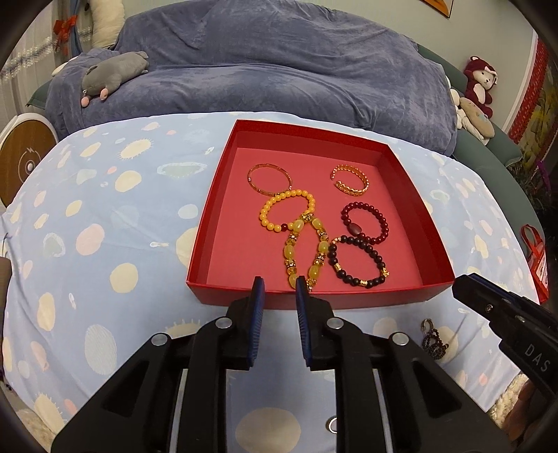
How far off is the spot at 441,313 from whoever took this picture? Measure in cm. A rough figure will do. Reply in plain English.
The camera is separated from the spot at 441,313 by 18 centimeters.
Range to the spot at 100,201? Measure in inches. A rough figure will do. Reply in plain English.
The depth of the spot at 100,201 is 9 inches.
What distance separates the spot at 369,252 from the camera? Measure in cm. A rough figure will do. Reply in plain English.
In camera coordinates, the spot at 369,252 has a depth of 22 centimeters.
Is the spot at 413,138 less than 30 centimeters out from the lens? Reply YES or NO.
NO
